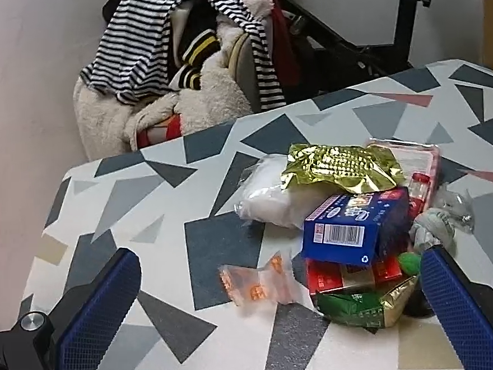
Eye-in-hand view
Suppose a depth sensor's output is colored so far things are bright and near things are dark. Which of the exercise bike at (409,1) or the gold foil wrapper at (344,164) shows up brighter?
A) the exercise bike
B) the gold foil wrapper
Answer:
A)
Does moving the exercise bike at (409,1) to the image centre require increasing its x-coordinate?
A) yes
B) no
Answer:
B)
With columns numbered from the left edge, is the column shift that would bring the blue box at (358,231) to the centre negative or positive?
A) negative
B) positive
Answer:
A)
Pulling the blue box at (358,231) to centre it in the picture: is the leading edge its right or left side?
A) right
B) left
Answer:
B)
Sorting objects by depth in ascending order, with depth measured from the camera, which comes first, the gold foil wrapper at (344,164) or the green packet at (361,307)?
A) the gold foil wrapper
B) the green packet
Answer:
B)
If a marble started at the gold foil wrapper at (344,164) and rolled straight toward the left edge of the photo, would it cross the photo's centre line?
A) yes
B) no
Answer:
A)
